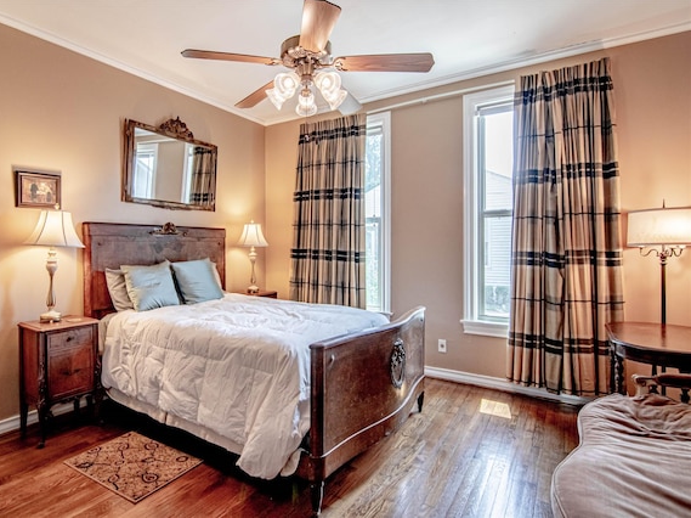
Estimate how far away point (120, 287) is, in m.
3.107
